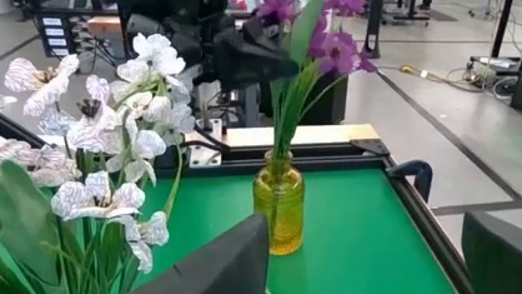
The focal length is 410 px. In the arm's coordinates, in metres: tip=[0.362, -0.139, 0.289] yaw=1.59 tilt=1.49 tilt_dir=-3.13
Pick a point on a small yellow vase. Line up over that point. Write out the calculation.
Small yellow vase: at (279, 203)
Going straight down, the gripper lands: below the picture
Error right in the picture: about -0.044 m
Error up in the picture: about 0.334 m
Picture right, in the arm's axes = (cos(yaw), sin(yaw)) = (cos(1.59), sin(1.59)) = (-0.019, 1.000)
Picture up, in the arm's axes = (-sin(yaw), cos(yaw)) = (-1.000, -0.019)
Move = error right * picture right + error up * picture up = -0.044 * (-0.019, 1.000) + 0.334 * (-1.000, -0.019) = (-0.333, -0.050) m
Goal = tip + move = (0.362, -0.139) + (-0.333, -0.050) = (0.029, -0.189) m
Distance to move = sqrt((-0.333)^2 + (-0.050)^2) = 0.337 m
Already lined up (within 0.02 m)? 0.337 >= 0.02, so no
